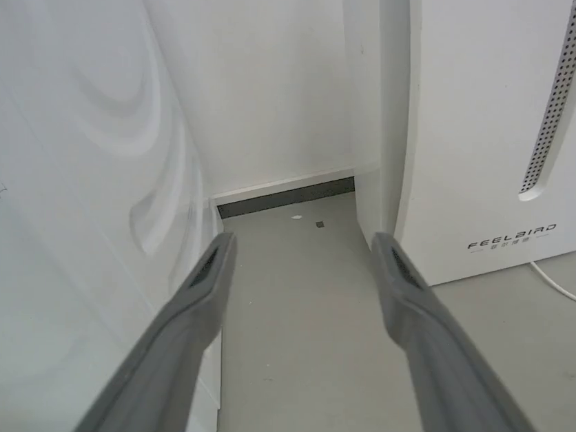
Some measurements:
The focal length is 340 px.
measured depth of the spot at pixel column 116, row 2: 43 centimetres.
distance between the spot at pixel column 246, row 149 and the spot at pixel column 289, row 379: 47 centimetres.
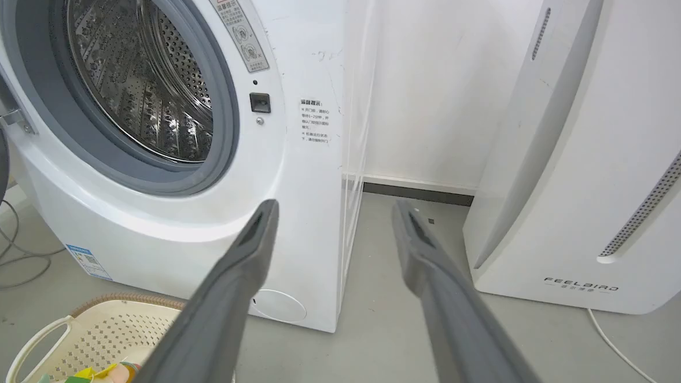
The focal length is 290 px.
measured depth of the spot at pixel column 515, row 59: 68 centimetres.
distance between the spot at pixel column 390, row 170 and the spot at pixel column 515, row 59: 43 centimetres.
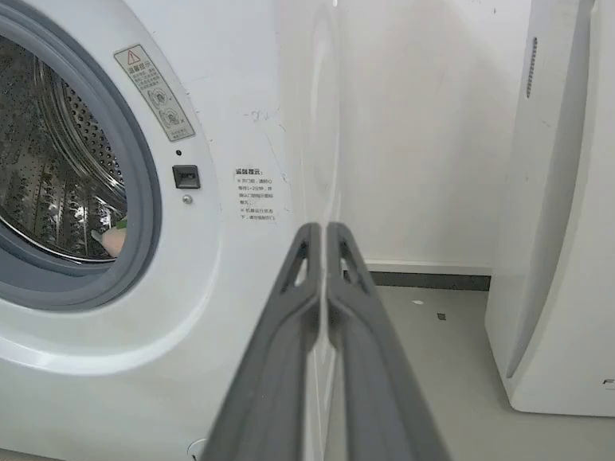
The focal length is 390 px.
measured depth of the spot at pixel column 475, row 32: 69 centimetres.
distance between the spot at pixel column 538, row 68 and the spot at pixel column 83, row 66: 52 centimetres.
